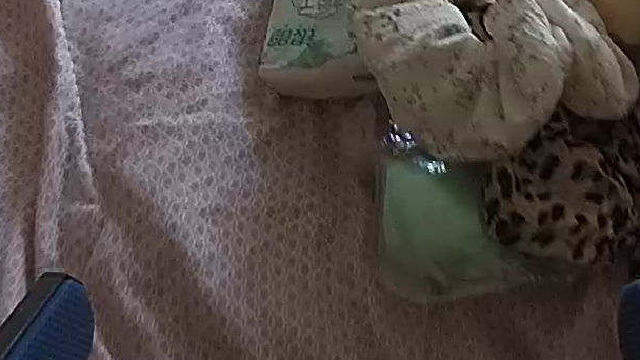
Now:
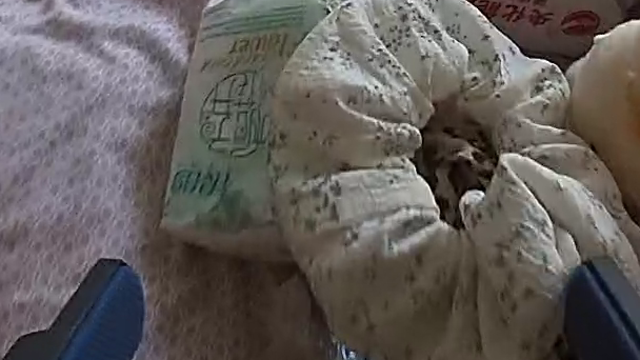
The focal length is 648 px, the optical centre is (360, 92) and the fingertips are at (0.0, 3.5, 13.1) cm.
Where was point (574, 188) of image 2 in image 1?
[565, 8]
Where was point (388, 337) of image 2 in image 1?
[436, 117]
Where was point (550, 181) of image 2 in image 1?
out of view
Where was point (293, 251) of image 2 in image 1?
[364, 60]
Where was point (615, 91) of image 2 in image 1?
out of view
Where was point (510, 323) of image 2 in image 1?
[520, 83]
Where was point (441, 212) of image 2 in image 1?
[472, 31]
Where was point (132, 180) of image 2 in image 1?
[234, 47]
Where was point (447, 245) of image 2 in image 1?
[477, 49]
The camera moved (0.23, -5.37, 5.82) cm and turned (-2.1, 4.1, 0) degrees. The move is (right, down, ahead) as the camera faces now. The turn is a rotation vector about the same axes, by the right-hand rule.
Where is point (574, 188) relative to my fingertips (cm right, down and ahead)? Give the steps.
Same point in image 1: (565, 8)
Lens distortion: small
With the camera's turn undone = (565, 8) rotated by (2.1, -4.1, 0) degrees = (516, -14)
Parallax in y = -14 − 188 = -202 px
Pixels from centre = -14 − 92 = -106 px
Depth = (focal length × move down − pixels from centre × move ahead) ÷ parallax = (648 × (-5.37) − (-106) × 5.82) ÷ (-202) = (-3479.76 − (-616.92)) ÷ (-202) = -2862.84 ÷ (-202) = 14.2 cm
Right of the camera ≈ 4.9 cm
Down from the camera ≈ 2.2 cm
From the fingertips = (right, down, depth) − fingertips = (4.9, 2.2, 14.2) − (0.0, 3.5, 13.1) = (4.9, -1.3, 1.1) cm
Would the fingertips close on that exact spot? maybe
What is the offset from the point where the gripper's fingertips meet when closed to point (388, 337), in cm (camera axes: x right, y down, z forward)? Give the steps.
Same point in image 1: (436, 117)
Lens distortion: small
With the camera's turn undone = (436, 117) rotated by (2.1, -4.1, 0) degrees = (389, 93)
Parallax in y = 93 − 337 = -244 px
Pixels from centre = 93 − 92 = 1 px
Depth = (focal length × move down − pixels from centre × move ahead) ÷ parallax = (648 × (-5.37) − 1 × 5.82) ÷ (-244) = (-3479.76 − 5.82) ÷ (-244) = -3485.58 ÷ (-244) = 14.3 cm
Right of the camera ≈ 0.7 cm
Down from the camera ≈ 5.7 cm
From the fingertips = (right, down, depth) − fingertips = (0.7, 5.7, 14.3) − (0.0, 3.5, 13.1) = (0.7, 2.2, 1.2) cm
Would the fingertips close on that exact spot? no
